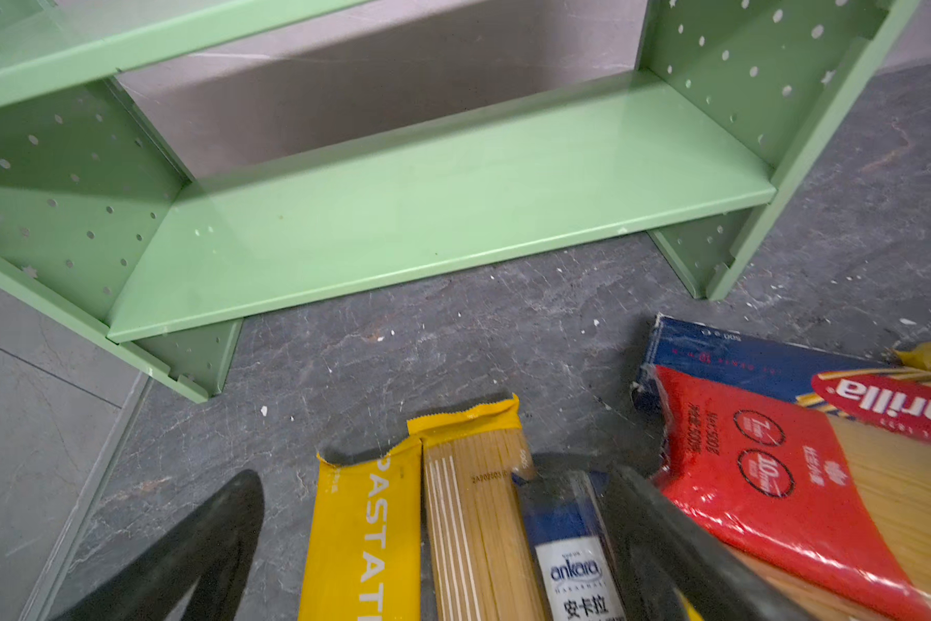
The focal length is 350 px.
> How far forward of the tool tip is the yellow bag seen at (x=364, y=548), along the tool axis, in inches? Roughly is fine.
3 inches
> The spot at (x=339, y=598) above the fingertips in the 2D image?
no
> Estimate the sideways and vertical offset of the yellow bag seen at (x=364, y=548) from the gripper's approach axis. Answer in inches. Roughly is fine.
left 2 inches; down 6 inches
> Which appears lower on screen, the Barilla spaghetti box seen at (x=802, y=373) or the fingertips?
the fingertips
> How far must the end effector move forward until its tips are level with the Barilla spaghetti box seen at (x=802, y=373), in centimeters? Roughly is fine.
12 centimeters
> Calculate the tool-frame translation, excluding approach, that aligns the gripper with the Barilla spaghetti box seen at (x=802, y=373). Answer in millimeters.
right 242 millimeters; down 57 millimeters
